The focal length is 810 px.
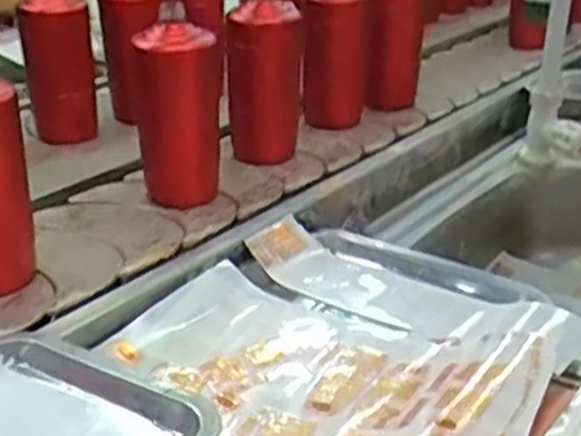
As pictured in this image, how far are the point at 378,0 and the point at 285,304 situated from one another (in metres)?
0.50

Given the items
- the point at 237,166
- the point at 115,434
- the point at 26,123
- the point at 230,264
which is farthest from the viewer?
the point at 26,123

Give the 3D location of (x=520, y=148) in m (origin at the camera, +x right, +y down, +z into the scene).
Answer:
(0.280, -0.085, 0.995)

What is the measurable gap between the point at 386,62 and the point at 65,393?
708mm

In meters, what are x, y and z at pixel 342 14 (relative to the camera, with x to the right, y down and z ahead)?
(0.060, -0.234, 0.947)

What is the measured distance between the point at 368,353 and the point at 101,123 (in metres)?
0.59

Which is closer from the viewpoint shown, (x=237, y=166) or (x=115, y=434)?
(x=115, y=434)

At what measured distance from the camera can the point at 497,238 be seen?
37.43 inches

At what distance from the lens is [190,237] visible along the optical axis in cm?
74.8

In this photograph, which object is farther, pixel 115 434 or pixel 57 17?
pixel 57 17

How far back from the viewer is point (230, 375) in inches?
23.06

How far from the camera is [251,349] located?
620mm

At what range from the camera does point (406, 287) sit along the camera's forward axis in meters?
0.70

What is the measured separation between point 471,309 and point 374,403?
159 millimetres

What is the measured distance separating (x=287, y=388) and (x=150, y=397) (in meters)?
0.12

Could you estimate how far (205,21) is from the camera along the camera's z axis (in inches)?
42.26

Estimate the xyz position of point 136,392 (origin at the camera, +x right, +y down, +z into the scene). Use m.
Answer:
(-0.093, 0.105, 0.485)

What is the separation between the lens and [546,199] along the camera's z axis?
1.01 meters

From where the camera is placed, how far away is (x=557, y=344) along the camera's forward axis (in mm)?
598

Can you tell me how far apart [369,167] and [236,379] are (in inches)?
14.51

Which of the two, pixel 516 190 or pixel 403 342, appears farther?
pixel 516 190

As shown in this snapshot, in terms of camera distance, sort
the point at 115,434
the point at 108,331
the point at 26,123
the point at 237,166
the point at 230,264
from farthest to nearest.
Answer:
the point at 26,123 > the point at 237,166 > the point at 230,264 > the point at 108,331 > the point at 115,434

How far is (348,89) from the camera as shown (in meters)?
1.01
